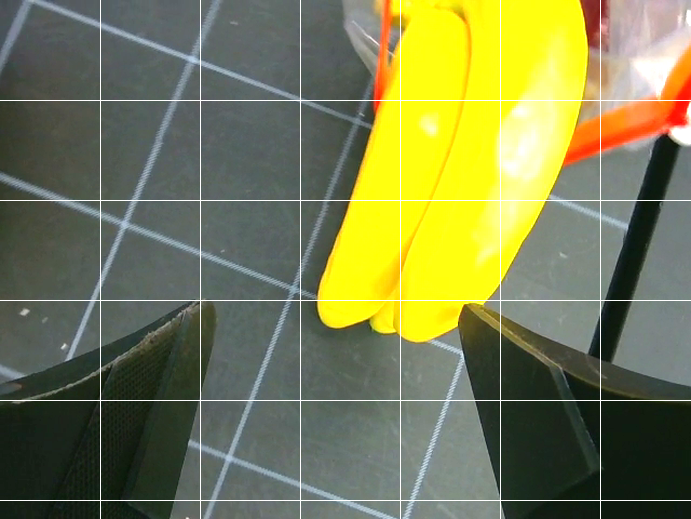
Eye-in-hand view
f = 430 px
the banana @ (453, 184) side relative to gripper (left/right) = Right
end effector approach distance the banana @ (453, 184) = 3.1 cm
